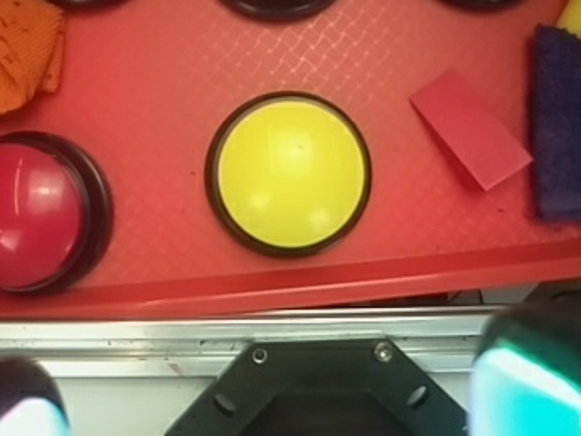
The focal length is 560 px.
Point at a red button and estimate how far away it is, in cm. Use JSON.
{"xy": [17, 216], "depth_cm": 27.6}
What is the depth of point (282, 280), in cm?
30.3
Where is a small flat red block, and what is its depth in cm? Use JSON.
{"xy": [472, 127], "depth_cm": 29.3}
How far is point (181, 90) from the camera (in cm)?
30.9
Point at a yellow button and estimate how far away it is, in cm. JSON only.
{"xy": [287, 170], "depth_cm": 27.1}
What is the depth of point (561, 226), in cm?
30.7
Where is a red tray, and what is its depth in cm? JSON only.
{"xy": [186, 56], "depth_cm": 30.9}
